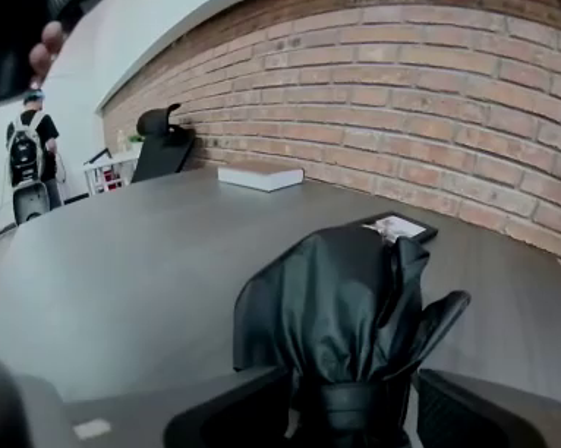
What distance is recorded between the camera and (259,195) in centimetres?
55.9

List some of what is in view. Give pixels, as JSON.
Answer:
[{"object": "umbrella", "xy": [337, 316]}]

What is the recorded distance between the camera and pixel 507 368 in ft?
0.32

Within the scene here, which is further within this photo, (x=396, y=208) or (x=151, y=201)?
(x=151, y=201)

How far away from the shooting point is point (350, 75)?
546 millimetres

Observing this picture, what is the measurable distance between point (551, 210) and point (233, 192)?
2.521ft

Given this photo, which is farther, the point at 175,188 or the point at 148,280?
the point at 175,188

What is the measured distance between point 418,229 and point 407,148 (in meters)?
0.26

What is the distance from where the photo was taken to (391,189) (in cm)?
54.1

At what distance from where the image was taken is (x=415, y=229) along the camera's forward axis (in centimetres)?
34.6

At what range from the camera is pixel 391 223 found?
0.37 metres

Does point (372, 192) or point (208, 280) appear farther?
point (372, 192)

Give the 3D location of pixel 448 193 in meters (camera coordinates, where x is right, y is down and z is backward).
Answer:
(0.396, -0.089, -0.433)

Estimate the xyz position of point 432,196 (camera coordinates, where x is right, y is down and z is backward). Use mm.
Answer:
(370, -81, -464)

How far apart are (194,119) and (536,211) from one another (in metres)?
1.42

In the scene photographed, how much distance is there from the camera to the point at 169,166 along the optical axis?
108.8 cm

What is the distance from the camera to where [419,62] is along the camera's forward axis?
411 millimetres

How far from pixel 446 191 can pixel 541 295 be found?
33.2cm
